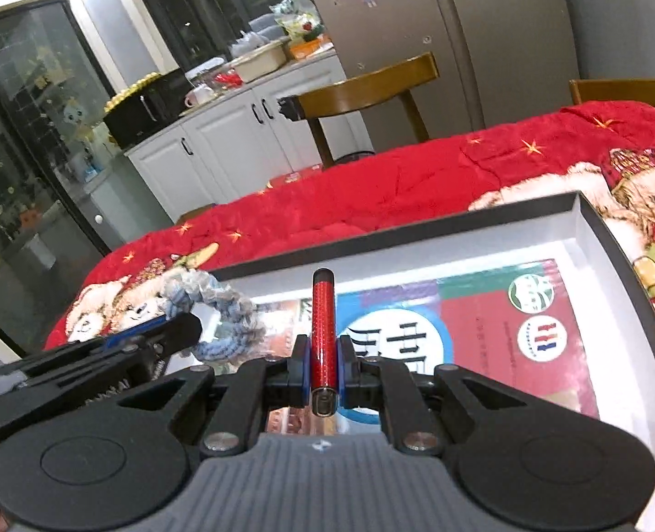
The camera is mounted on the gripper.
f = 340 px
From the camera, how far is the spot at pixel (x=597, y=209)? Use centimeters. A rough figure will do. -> roughly 21 cm
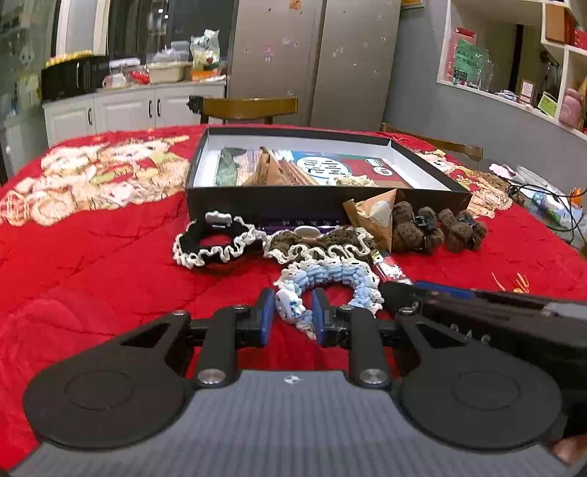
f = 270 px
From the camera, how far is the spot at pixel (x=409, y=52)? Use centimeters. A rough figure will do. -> roughly 126 cm
